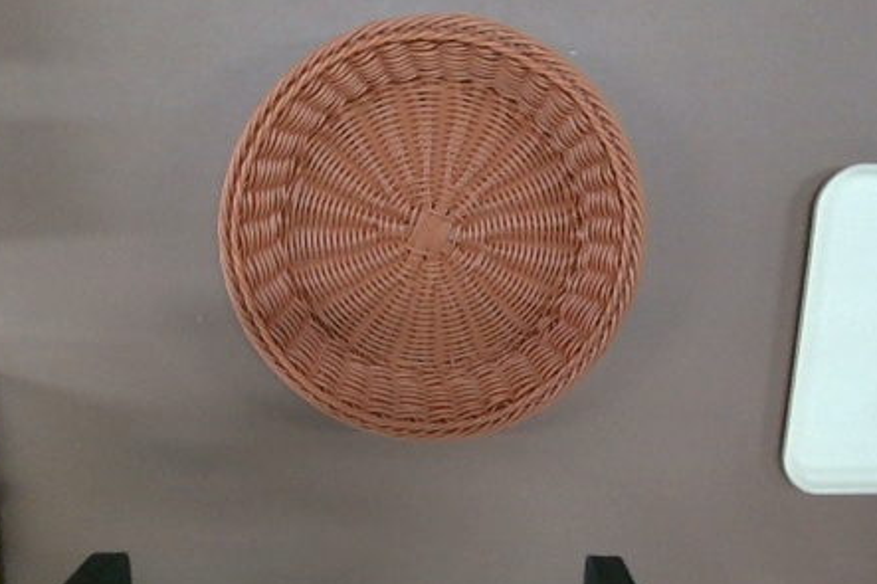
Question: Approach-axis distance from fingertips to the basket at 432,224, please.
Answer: 41.6 centimeters.

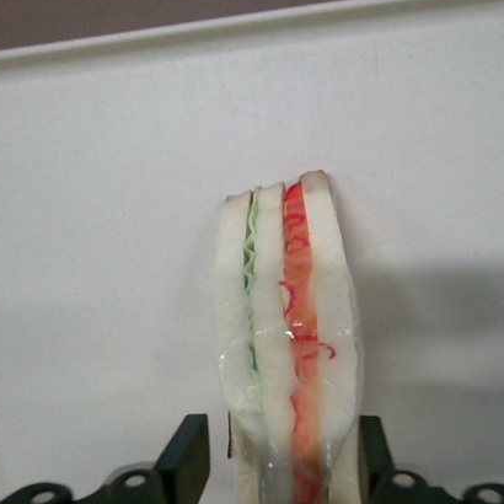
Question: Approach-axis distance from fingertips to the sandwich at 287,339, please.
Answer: 0.5 centimeters.

